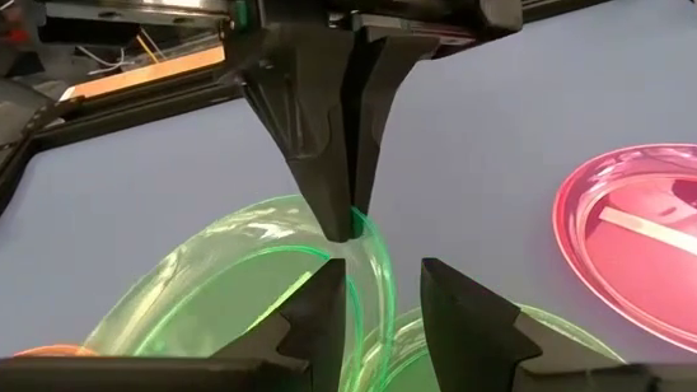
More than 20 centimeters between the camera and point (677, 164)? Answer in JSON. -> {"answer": true}
